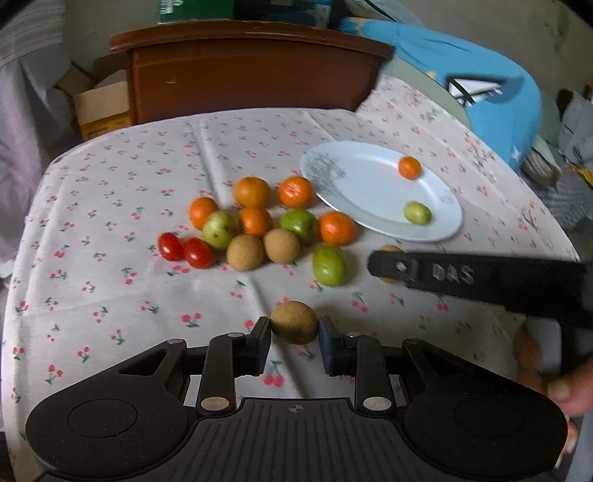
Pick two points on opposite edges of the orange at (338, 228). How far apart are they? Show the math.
True span ≈ 3.2 cm
Endpoints: (319, 228), (355, 228)
Span in pixels = 355 - 319 = 36 px
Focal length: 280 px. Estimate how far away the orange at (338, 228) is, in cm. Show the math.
Depth = focal length × true span / span in pixels = 280 × 3.2 / 36 = 24.9 cm
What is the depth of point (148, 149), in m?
0.322
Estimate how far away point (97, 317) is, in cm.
16.2
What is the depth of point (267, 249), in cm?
21.2
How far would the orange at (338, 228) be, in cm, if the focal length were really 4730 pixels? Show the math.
Depth = focal length × true span / span in pixels = 4730 × 3.2 / 36 = 420.4 cm
